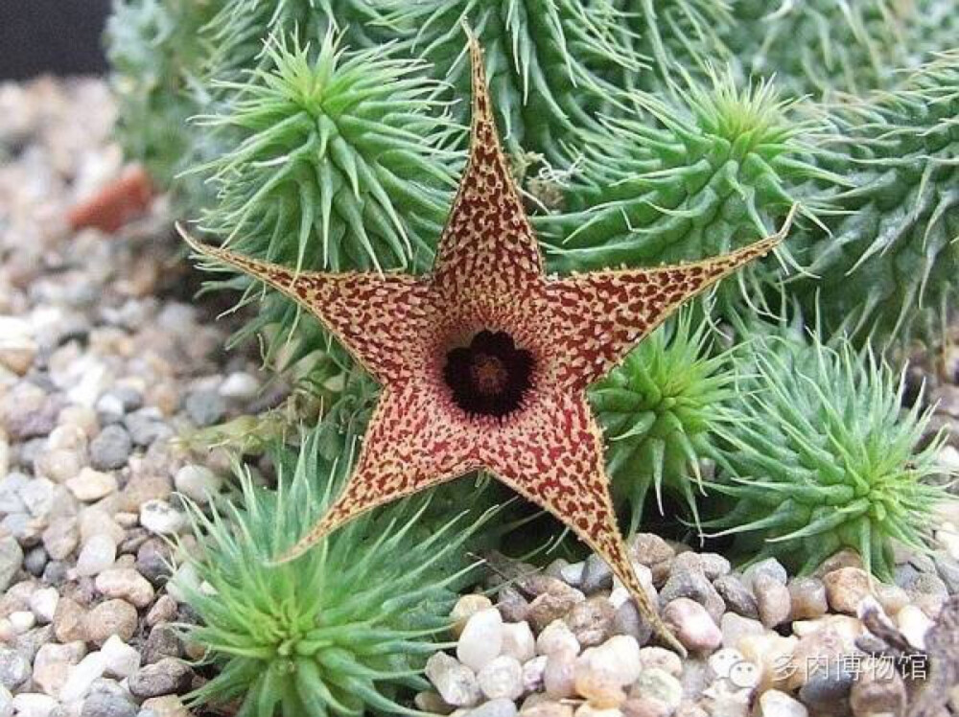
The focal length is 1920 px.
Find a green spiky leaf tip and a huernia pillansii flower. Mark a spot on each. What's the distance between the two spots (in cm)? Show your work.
Green spiky leaf tip: pixel (328, 165), depth ≈ 14.1 cm
Huernia pillansii flower: pixel (490, 357), depth ≈ 14.6 cm
Difference across the image ≈ 1.8 cm
Depth difference = 14.6 − 14.1 = 0.5 cm
Total distance = √(difference across the image² + depth difference²) = √(1.8² + 0.5²) = 1.9 cm
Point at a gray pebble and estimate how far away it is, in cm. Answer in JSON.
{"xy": [161, 679], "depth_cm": 13.8}
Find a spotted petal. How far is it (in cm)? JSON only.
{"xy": [487, 218], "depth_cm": 13.8}
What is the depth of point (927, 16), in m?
0.188
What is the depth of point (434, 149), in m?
0.147
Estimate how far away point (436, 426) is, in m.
0.137
